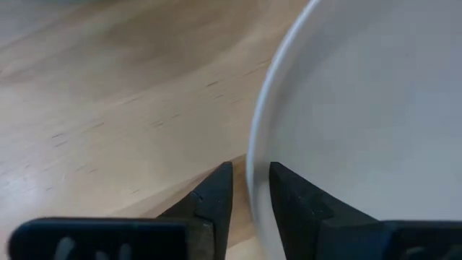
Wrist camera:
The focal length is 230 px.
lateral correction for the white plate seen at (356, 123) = Right.
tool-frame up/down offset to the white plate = Up: 2 cm.
